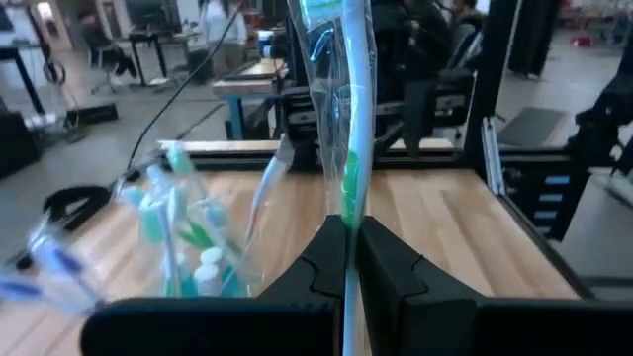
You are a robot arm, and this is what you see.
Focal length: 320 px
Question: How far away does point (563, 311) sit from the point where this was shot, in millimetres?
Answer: 35

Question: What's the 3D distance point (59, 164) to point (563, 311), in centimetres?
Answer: 381.1

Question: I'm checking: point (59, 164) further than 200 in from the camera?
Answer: No

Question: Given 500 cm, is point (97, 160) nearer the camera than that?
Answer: Yes

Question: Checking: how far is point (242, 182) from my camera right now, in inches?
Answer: 26.8

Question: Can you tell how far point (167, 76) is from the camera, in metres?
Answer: 4.955

